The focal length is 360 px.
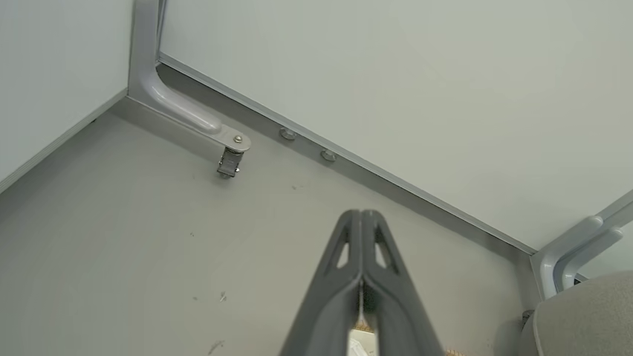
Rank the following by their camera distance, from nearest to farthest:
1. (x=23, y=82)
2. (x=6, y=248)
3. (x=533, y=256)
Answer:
(x=23, y=82)
(x=6, y=248)
(x=533, y=256)

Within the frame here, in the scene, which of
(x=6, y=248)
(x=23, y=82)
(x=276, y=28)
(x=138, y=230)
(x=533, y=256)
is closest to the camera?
(x=23, y=82)

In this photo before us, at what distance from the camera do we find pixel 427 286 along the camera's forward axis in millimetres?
739

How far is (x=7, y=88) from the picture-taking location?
0.413 meters

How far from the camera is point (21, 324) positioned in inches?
17.37

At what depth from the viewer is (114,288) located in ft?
1.692

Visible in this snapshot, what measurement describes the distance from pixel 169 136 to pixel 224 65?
17.6cm

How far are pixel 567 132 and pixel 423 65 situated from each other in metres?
0.312

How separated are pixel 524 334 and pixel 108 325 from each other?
70.3 centimetres

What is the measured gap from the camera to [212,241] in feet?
2.059

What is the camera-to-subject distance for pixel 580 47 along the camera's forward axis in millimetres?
583

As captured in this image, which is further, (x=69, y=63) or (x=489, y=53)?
(x=489, y=53)

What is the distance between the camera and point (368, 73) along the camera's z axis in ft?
2.297

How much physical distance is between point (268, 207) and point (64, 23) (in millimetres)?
410

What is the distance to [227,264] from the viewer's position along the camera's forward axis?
0.609 meters

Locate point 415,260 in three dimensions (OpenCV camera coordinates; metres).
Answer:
(0.224, 0.184, 0.781)

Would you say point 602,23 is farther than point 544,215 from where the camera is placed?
No

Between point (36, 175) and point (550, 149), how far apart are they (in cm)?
90.8

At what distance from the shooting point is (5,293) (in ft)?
1.503

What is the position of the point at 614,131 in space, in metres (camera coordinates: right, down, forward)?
(0.567, -0.093, 0.642)

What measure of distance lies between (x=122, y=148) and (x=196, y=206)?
6.76 inches

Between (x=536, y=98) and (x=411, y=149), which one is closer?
(x=536, y=98)

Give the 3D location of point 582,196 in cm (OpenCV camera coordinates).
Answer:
(58.2, 3.6, 73.1)
